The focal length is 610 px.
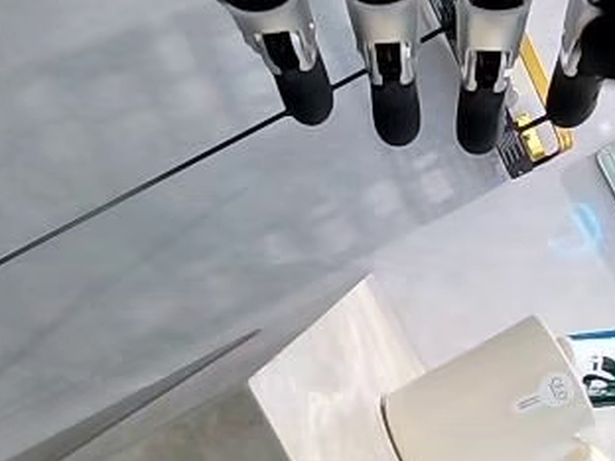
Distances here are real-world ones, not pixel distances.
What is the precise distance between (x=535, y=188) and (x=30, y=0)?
551 millimetres

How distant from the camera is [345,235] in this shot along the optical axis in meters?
0.674

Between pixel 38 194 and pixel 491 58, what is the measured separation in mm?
619

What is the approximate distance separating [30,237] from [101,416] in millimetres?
198

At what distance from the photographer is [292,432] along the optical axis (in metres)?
0.252

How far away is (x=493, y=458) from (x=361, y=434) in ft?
0.292

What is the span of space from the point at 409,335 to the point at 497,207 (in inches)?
6.73

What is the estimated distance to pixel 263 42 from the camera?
174 mm

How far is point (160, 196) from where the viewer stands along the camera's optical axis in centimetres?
69.6

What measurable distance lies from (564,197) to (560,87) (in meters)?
0.506

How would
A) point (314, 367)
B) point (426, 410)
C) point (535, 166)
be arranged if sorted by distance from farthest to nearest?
point (535, 166)
point (426, 410)
point (314, 367)

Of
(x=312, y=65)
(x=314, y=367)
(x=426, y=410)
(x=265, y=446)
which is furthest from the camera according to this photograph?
(x=426, y=410)

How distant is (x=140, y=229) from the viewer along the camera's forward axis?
2.296 ft

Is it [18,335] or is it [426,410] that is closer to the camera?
[426,410]

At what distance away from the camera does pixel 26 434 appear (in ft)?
2.369

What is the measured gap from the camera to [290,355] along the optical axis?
0.977ft

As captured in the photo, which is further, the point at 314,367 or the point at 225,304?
the point at 225,304

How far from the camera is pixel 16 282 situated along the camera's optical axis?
71.5cm

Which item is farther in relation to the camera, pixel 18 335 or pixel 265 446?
pixel 18 335

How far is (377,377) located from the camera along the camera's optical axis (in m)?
0.438

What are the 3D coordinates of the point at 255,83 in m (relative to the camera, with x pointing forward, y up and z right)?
(0.680, 0.155, -0.052)

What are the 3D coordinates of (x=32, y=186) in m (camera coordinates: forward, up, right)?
(0.710, 0.045, -0.269)

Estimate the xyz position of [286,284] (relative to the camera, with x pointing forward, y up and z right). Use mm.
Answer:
(684, -58, -20)
